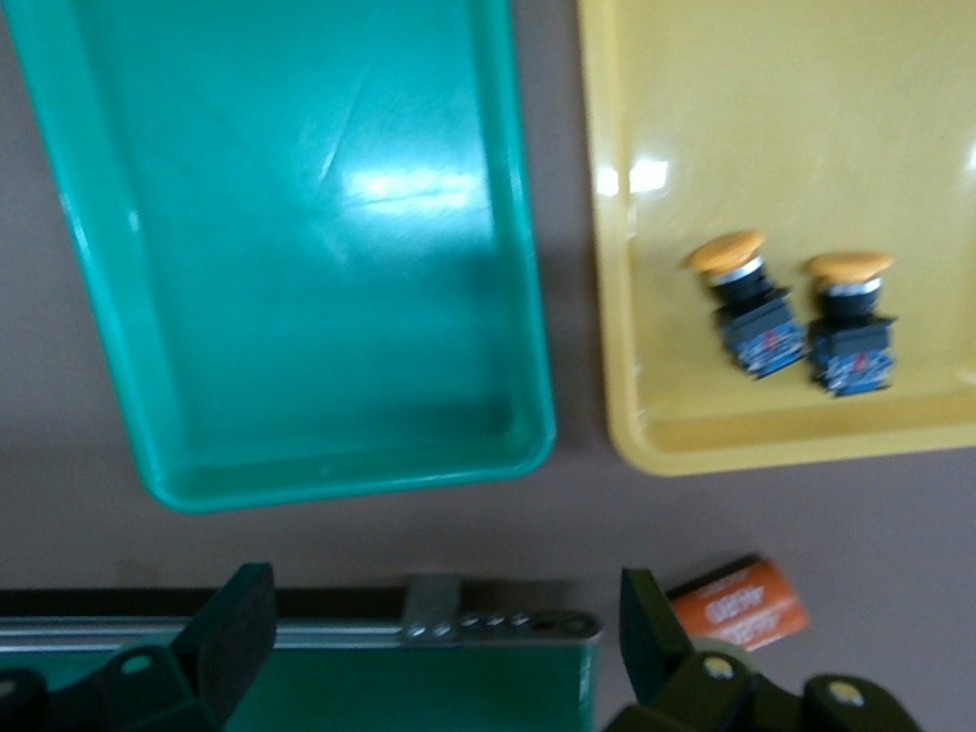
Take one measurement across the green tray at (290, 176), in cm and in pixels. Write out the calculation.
True span ≈ 24.7 cm
Edge pixels: (80, 258), (526, 210)
Span in the image = √((526 − 80)² + (258 − 210)²) = 449 px
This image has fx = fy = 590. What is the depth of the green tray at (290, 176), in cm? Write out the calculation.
Distance = focal length × true span / span in the image = 590 × 24.7 / 449 = 32.5 cm
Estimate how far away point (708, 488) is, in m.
0.38
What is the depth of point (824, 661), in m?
0.41
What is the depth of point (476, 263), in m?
0.34
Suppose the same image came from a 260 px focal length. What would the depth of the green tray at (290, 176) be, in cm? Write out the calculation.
Distance = focal length × true span / span in the image = 260 × 24.7 / 449 = 14.3 cm
